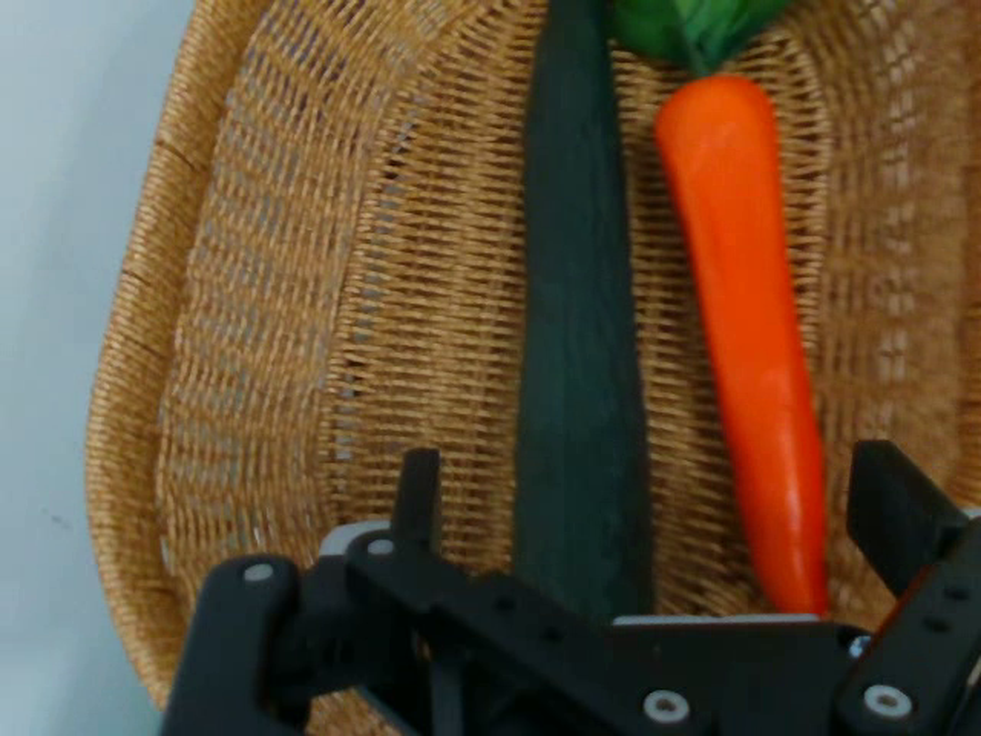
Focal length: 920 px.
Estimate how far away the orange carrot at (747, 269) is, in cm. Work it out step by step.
True size ≈ 17.1 cm
Opposite edges: (704, 79), (824, 610)
Size in pixels = √((824 − 704)² + (610 − 79)²) = 544 px
Depth = focal length × true size / size in pixels = 920 × 17.1 / 544 = 28.9 cm
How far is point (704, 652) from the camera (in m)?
0.113
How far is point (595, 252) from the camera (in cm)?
29.6
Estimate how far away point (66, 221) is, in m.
0.424
